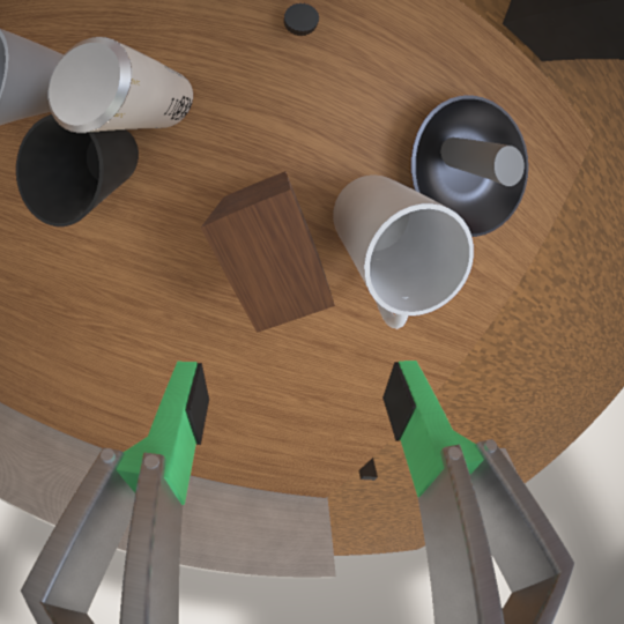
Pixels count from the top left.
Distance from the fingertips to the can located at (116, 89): 16.1 centimeters.
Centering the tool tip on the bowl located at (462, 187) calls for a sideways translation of 17.5 centimeters right.
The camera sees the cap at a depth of 17.2 centimeters.
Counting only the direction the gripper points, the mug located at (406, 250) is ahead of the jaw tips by 16.5 centimeters.
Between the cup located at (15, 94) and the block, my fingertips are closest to the block.
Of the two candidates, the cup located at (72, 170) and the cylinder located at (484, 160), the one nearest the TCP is the cylinder.
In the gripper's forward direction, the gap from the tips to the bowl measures 19.2 centimeters.
